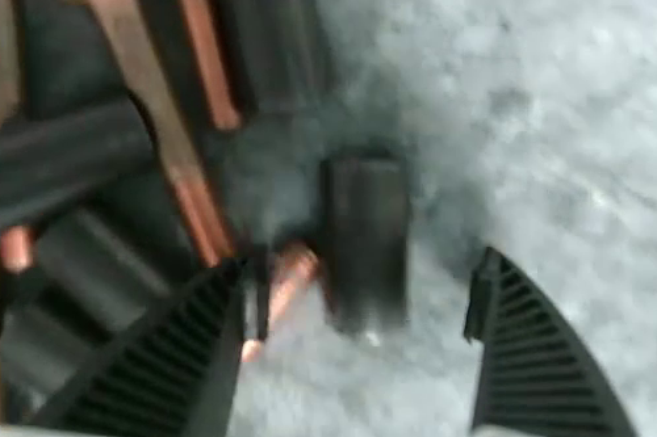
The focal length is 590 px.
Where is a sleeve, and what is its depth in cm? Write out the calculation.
Position in the image: (364, 218)
Endpoints: (359, 333), (364, 151)
Size in the image = √((364 - 359)² + (333 - 151)²) = 182 px
Actual size ≈ 3.6 cm
Distance = focal length × actual size / size in the image = 590 × 3.6 / 182 = 11.7 cm
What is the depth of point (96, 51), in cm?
12.1
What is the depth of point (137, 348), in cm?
9.2
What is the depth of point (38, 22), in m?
0.120
